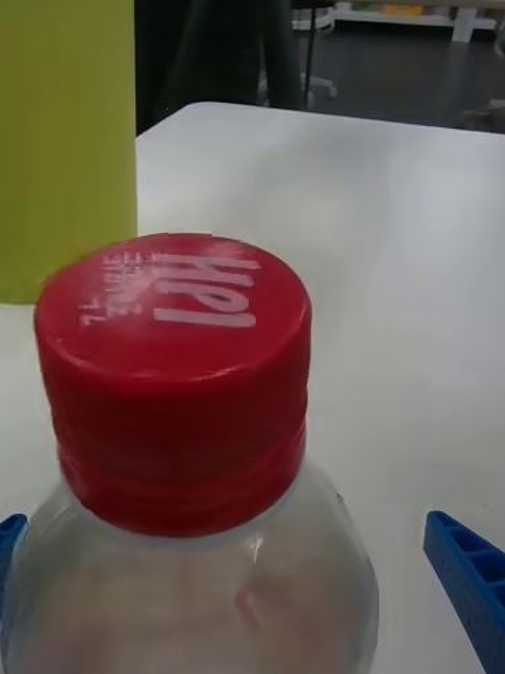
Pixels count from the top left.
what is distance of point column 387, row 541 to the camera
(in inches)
11 in or so.
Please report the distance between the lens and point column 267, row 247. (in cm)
Depth: 52 cm.
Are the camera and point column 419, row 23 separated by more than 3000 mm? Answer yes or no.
yes
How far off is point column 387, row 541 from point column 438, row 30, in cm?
About 617 cm, straight-line.
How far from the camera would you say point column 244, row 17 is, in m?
Somewhere near 1.41 m.
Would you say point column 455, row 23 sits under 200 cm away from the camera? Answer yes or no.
no
